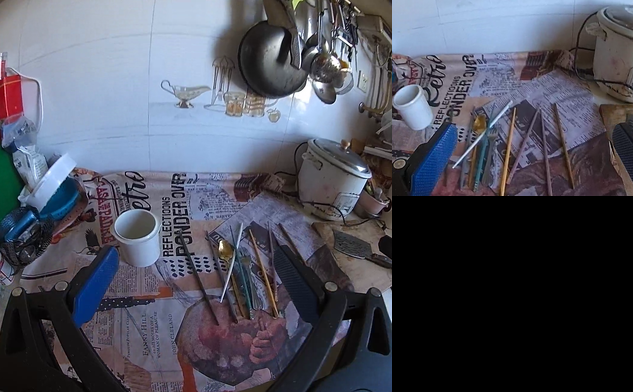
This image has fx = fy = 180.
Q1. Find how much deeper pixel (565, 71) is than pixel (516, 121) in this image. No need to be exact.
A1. about 131 mm

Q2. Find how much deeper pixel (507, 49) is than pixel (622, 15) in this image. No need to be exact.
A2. about 255 mm

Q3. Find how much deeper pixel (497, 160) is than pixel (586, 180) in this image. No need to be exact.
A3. about 61 mm

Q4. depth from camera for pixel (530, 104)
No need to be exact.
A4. about 484 mm

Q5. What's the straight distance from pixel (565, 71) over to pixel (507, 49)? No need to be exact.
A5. about 205 mm

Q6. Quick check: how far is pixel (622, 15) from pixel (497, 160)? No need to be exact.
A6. about 436 mm

